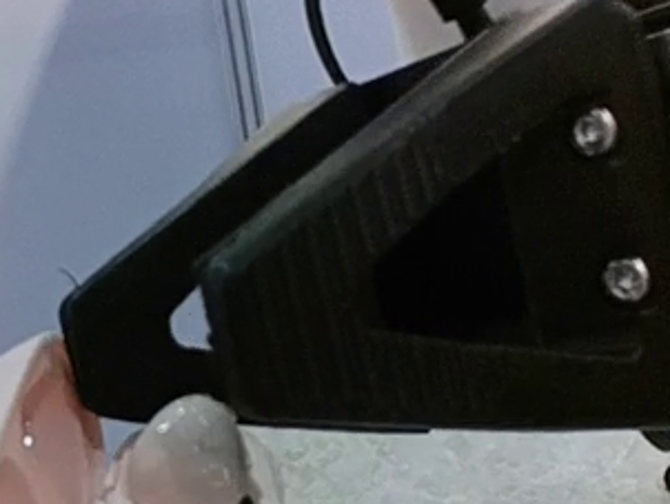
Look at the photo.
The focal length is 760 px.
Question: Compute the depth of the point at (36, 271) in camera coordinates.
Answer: Around 739 mm.

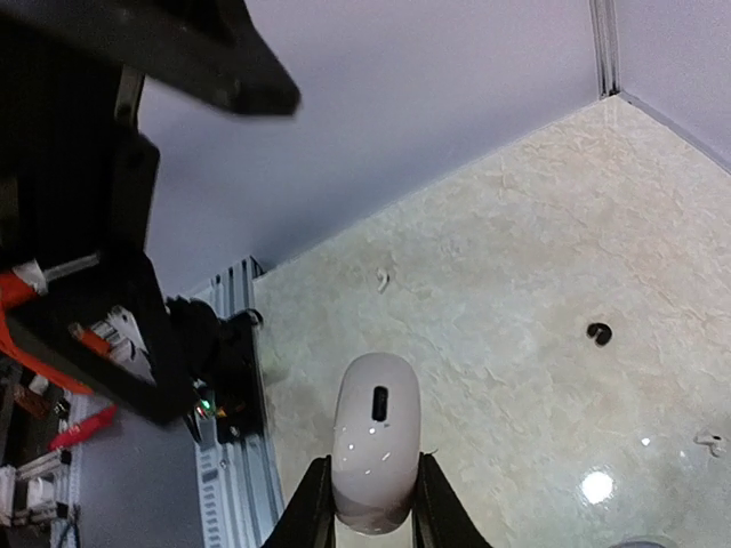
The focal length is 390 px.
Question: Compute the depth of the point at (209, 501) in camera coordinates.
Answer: Around 407 mm.

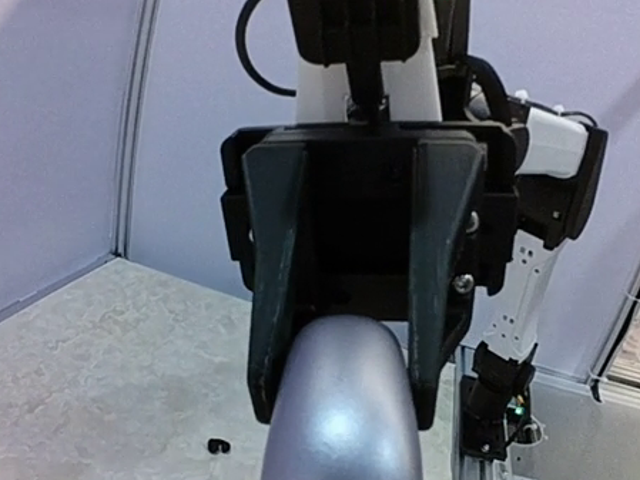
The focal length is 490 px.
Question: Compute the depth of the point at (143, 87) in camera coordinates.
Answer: Around 913 mm.

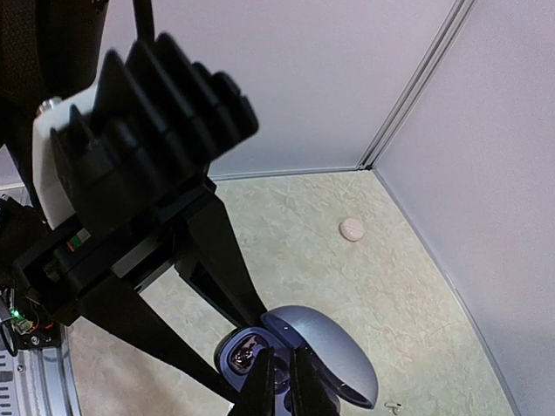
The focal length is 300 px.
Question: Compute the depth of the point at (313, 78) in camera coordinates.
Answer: Around 522 mm.

